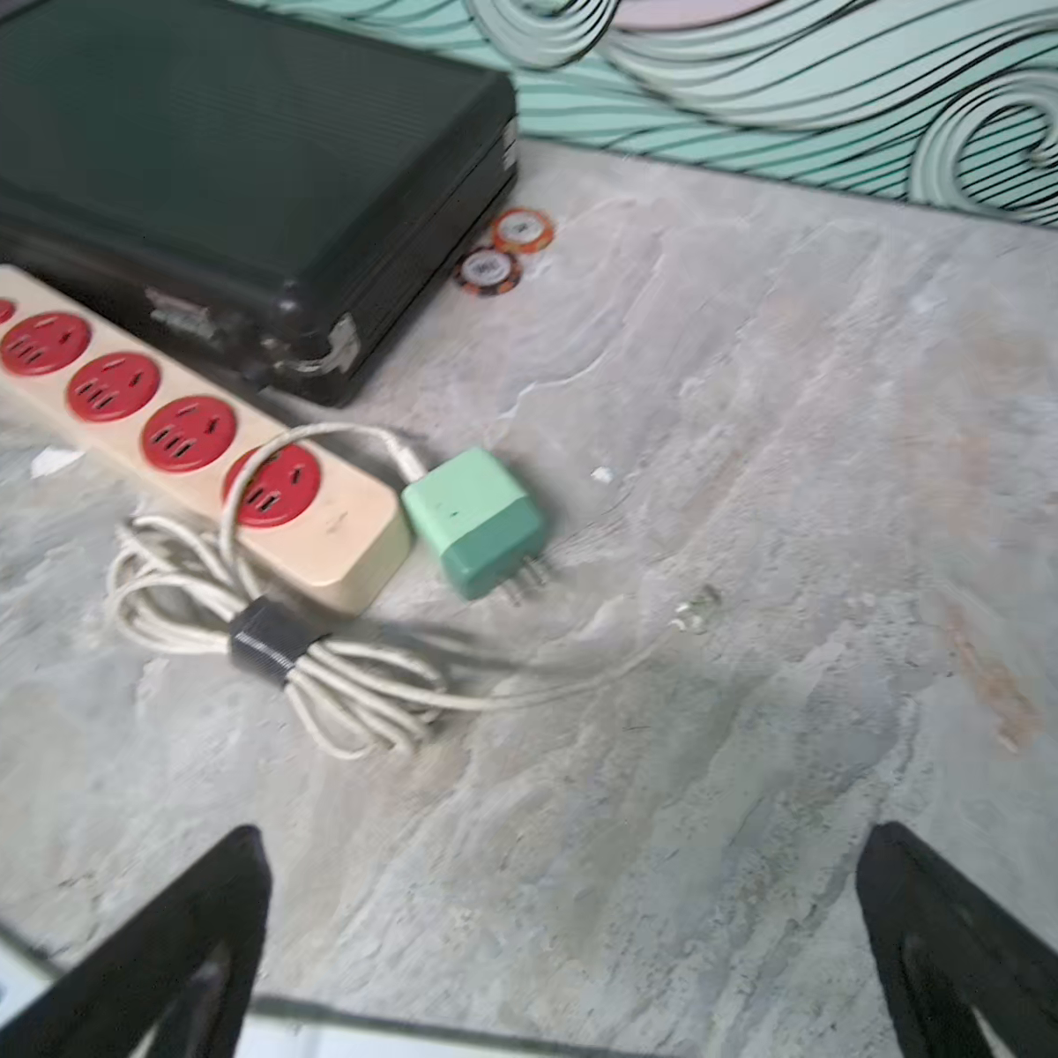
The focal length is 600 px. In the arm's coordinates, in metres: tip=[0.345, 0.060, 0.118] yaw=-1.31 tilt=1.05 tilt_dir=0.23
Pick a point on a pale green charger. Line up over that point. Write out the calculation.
Pale green charger: pixel (473, 523)
Spot straight below the gripper: (533, 903)
Gap right in the picture ≈ -0.027 m
Gap up in the picture ≈ 0.118 m
Picture right, in the arm's axes = (cos(yaw), sin(yaw)) = (cos(-1.31), sin(-1.31)) = (0.258, -0.966)
Picture up, in the arm's axes = (-sin(yaw), cos(yaw)) = (0.966, 0.258)
Move = gap right × picture right + gap up × picture up = -0.027 × (0.258, -0.966) + 0.118 × (0.966, 0.258) = (0.107, 0.057) m
Target = tip + move = (0.345, 0.060) + (0.107, 0.057) = (0.452, 0.117) m
Distance to move = √(0.107² + 0.057²) = 0.121 m
Already lined up (within 0.02 m)? 0.121 ≥ 0.02, so no
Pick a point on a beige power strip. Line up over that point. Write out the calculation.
Beige power strip: pixel (167, 432)
Spot straight below the gripper: (533, 903)
Gap right in the picture ≈ -0.155 m
Gap up in the picture ≈ 0.151 m
Picture right, in the arm's axes = (cos(yaw), sin(yaw)) = (cos(-1.31), sin(-1.31)) = (0.258, -0.966)
Picture up, in the arm's axes = (-sin(yaw), cos(yaw)) = (0.966, 0.258)
Move = gap right × picture right + gap up × picture up = -0.155 × (0.258, -0.966) + 0.151 × (0.966, 0.258) = (0.106, 0.189) m
Target = tip + move = (0.345, 0.060) + (0.106, 0.189) = (0.451, 0.249) m
Distance to move = √(0.106² + 0.189²) = 0.217 m
Already lined up (within 0.02 m)? 0.217 ≥ 0.02, so no
